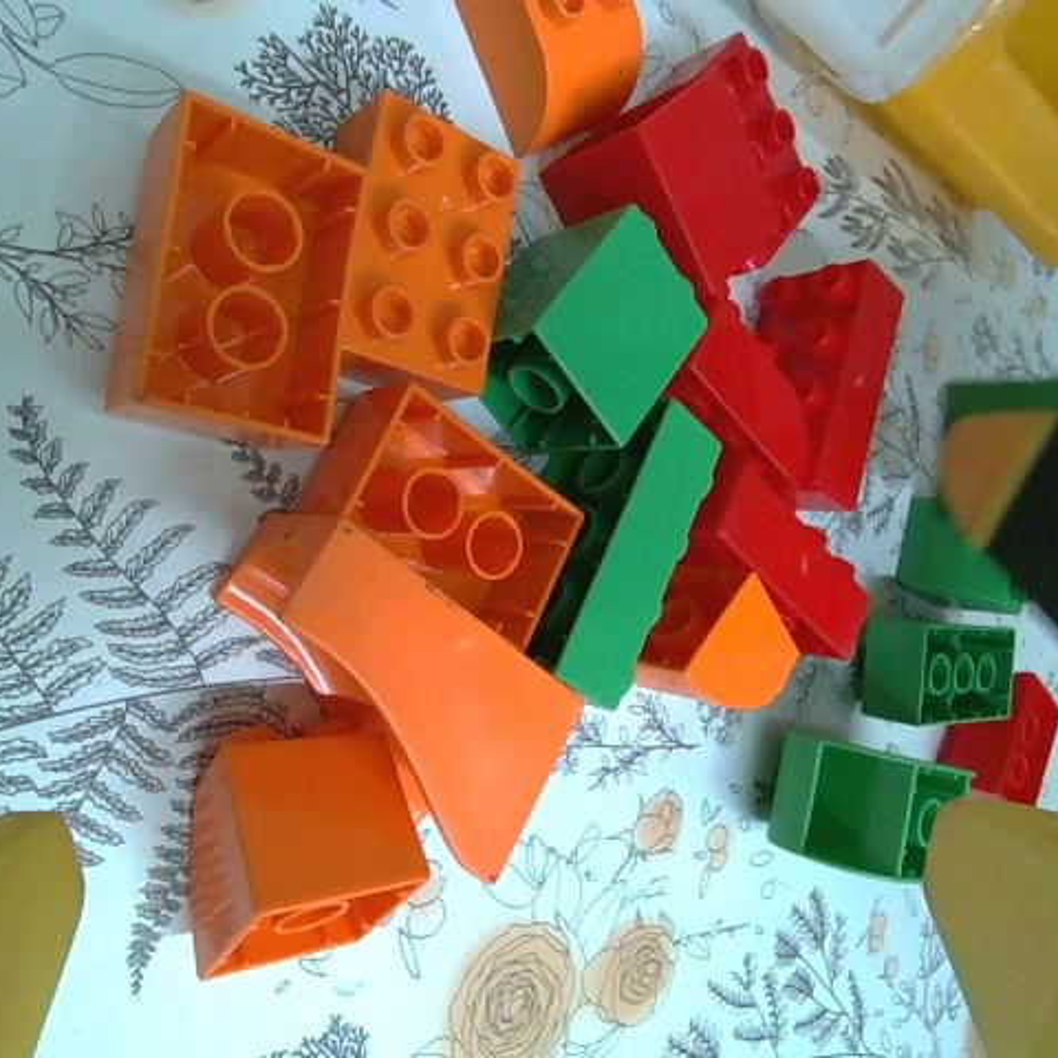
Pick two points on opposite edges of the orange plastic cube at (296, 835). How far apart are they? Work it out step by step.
Physical size ≈ 3.9 cm
Edge pixels: (191, 863), (409, 807)
Apparent size = √((409 − 191)² + (863 − 807)²) = 225 px
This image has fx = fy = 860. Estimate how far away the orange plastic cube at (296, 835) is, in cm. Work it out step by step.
Distance from the camera = focal length × physical size ÷ apparent size = 860 × 3.9 ÷ 225 = 14.9 cm
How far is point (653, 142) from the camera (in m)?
0.17
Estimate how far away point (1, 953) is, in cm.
8.1
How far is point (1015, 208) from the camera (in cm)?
27.3
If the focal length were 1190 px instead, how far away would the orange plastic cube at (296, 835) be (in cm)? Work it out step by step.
Distance from the camera = focal length × physical size ÷ apparent size = 1190 × 3.9 ÷ 225 = 20.6 cm
